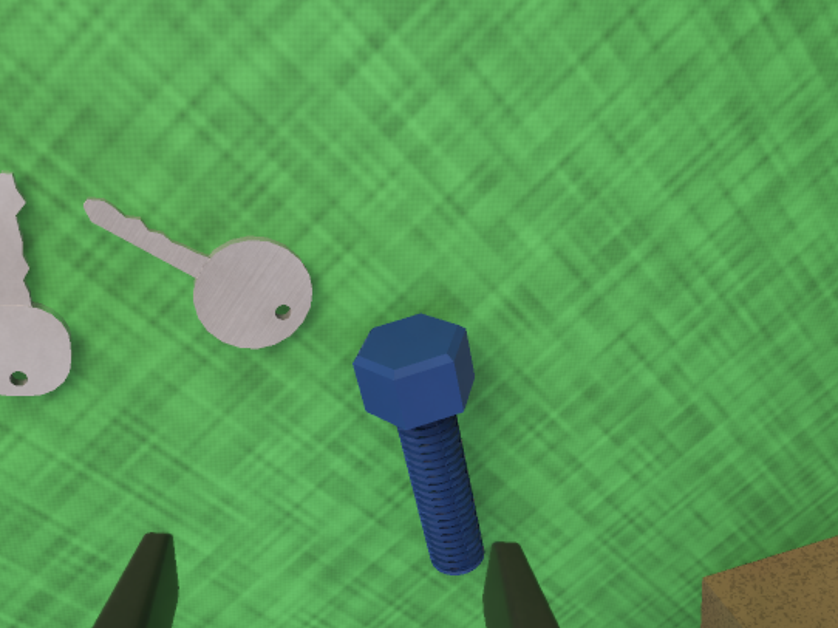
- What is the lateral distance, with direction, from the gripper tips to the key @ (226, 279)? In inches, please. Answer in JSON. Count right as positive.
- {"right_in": -1.0}
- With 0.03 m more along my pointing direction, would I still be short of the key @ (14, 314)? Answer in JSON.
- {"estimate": true}
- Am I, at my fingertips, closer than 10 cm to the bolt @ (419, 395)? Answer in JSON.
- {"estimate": true}
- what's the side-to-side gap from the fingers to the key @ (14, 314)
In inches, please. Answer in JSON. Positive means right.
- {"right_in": -2.9}
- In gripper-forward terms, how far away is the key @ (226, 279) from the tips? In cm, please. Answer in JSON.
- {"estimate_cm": 7.2}
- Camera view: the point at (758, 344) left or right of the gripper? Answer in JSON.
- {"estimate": "right"}
